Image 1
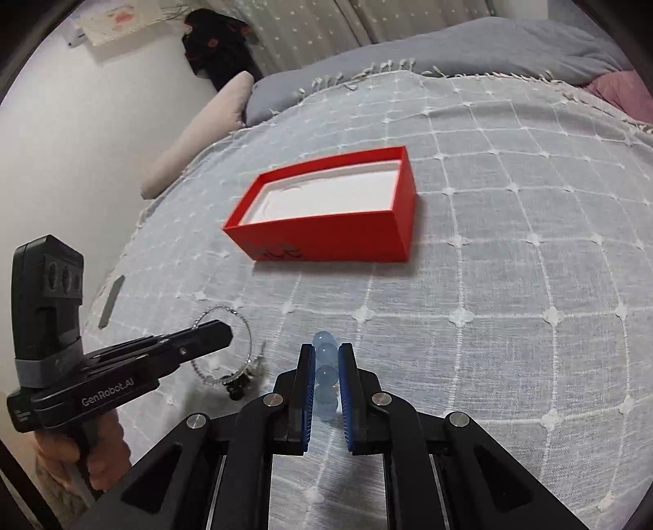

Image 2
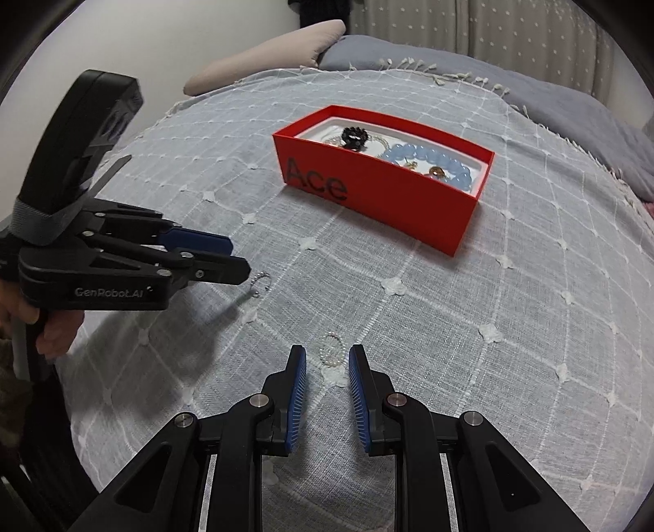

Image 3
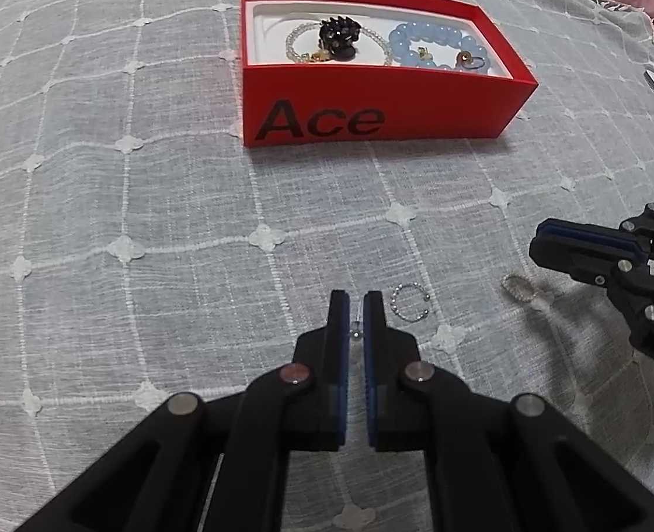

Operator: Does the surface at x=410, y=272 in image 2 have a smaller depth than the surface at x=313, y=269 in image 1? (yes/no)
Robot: yes
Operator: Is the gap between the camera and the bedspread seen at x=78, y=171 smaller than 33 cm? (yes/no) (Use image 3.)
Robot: yes
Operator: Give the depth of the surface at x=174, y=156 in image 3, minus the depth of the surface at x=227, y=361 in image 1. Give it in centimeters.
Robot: -4.2
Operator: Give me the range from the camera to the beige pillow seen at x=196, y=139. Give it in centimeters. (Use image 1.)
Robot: 73.1
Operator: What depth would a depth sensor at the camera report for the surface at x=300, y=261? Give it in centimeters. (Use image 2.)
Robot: 18.5
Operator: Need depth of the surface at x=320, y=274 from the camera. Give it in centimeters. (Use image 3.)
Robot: 17.3
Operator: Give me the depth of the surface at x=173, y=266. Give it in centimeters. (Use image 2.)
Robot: 10.9
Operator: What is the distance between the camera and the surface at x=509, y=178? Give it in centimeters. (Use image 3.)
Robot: 21.3
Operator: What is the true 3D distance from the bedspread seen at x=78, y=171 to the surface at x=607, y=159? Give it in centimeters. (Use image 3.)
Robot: 41.1
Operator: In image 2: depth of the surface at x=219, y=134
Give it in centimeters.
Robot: 36.3
